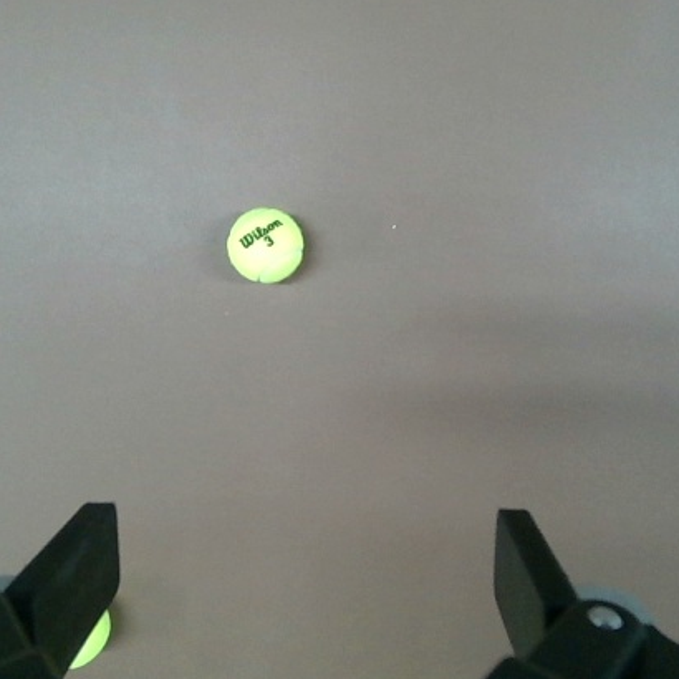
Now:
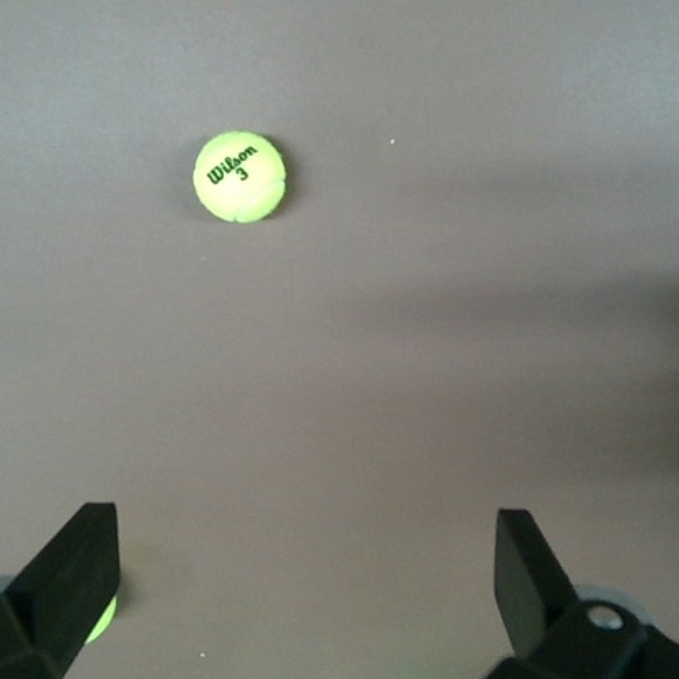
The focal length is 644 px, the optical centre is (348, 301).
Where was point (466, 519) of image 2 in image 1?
[442, 570]
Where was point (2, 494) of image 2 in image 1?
[19, 516]
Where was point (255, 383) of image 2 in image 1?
[261, 427]
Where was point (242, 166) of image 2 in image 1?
[269, 235]
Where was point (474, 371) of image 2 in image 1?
[455, 430]
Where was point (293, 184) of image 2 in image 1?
[309, 254]
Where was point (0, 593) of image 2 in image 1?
on the gripper
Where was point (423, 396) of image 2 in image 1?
[408, 450]
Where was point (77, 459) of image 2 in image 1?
[92, 487]
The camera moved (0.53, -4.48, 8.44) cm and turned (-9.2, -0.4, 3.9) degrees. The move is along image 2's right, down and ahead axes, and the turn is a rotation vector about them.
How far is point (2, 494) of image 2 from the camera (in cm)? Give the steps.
Same point in image 1: (19, 516)
Lens distortion: small
Corrected for the turn = (19, 516) rotated by (9.2, 0.4, -3.9) degrees = (49, 426)
Shift in y = 426 − 494 = -68 px
Pixels from centre = 426 − 301 = 125 px
Depth = (focal length × move down − pixels from centre × move ahead) ÷ shift = (644 × (-4.48) − 125 × 8.44) ÷ (-68) = (-2885.12 − 1055) ÷ (-68) = -3940.12 ÷ (-68) = 57.9 cm
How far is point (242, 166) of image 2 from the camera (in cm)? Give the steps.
Same point in image 1: (269, 235)
Lens distortion: small
Corrected for the turn = (269, 235) rotated by (9.2, 0.4, -3.9) degrees = (263, 134)
Shift in y = 134 − 166 = -32 px
Pixels from centre = 134 − 301 = -167 px
Depth = (focal length × move down − pixels from centre × move ahead) ÷ shift = (644 × (-4.48) − (-167) × 8.44) ÷ (-32) = (-2885.12 − (-1409.48)) ÷ (-32) = -1475.64 ÷ (-32) = 46.1 cm
